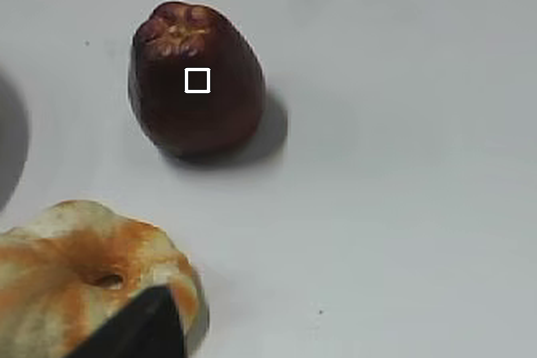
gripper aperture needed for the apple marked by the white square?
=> 6.9cm
